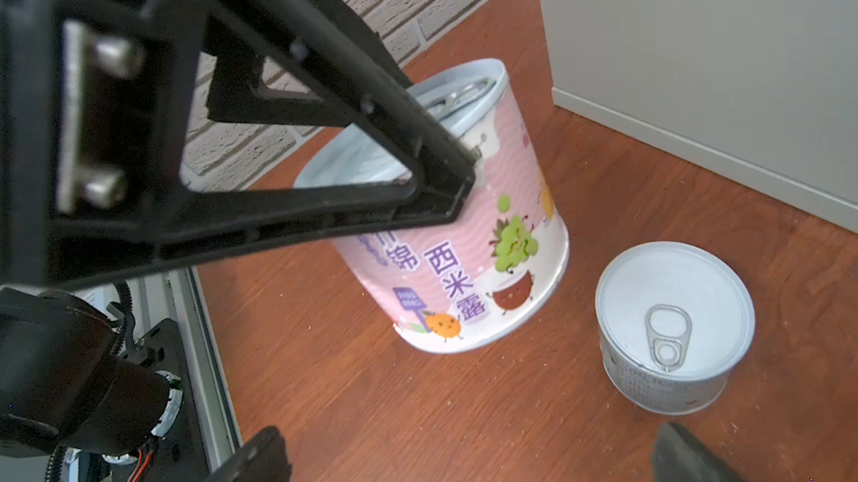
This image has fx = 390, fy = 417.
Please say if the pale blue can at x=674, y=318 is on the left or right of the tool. right
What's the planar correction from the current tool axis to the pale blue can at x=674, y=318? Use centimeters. Right 11.0 cm; down 4.4 cm.
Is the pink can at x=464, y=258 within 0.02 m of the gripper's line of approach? No.
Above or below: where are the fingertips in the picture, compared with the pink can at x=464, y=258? Below.
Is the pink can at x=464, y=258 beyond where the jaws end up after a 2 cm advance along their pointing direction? Yes.
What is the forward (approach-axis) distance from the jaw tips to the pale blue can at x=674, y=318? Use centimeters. Roughly 9.7 cm.
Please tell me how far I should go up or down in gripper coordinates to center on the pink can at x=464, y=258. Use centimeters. Up 3.1 cm.
